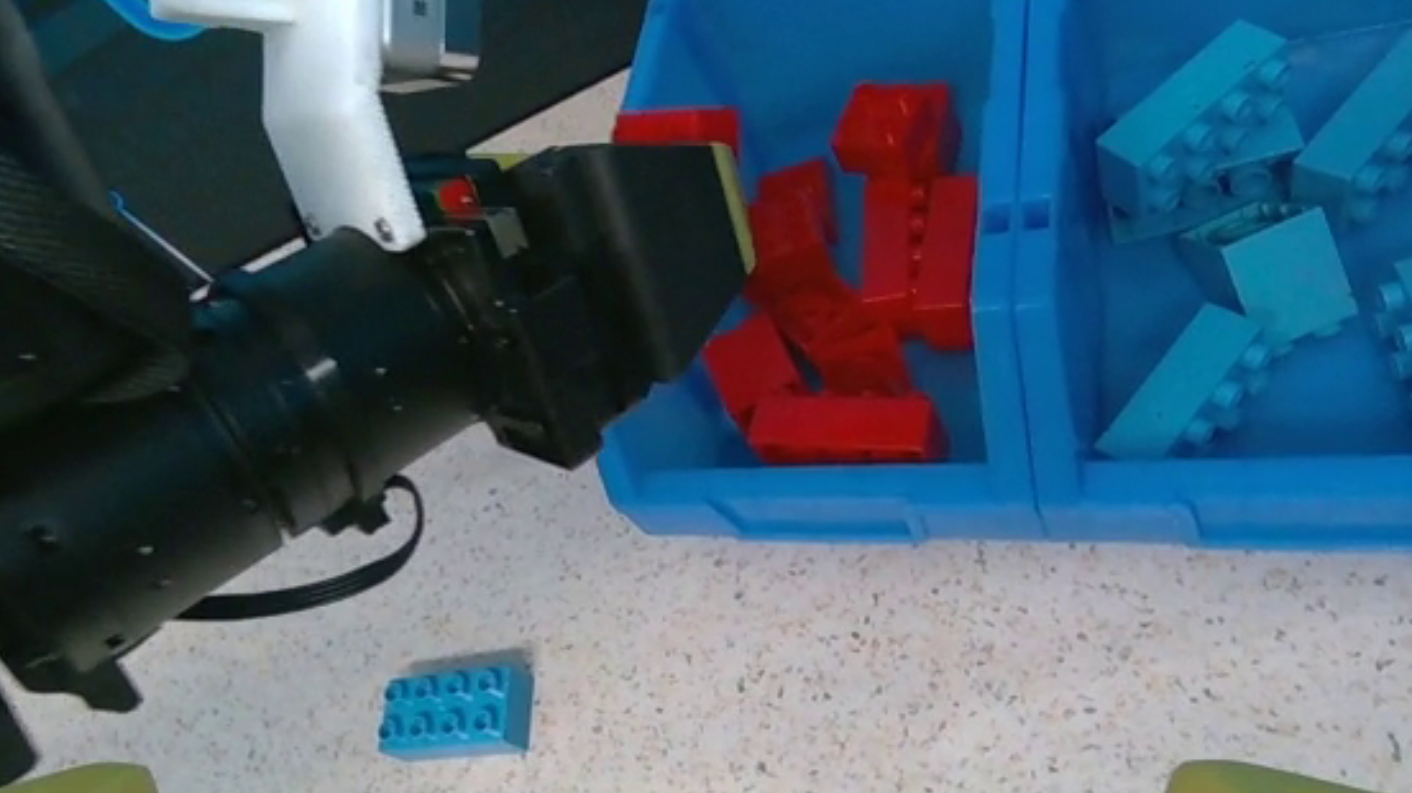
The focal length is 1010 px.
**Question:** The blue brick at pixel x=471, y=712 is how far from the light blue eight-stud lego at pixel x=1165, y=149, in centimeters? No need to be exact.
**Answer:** 33

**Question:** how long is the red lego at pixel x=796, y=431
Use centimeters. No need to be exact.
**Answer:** 7

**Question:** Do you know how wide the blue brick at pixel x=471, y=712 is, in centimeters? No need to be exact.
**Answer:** 3

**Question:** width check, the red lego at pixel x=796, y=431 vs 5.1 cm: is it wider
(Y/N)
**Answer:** N

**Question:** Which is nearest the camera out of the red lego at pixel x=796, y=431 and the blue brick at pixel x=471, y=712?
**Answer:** red lego

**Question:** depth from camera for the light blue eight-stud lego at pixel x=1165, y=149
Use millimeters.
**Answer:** 332

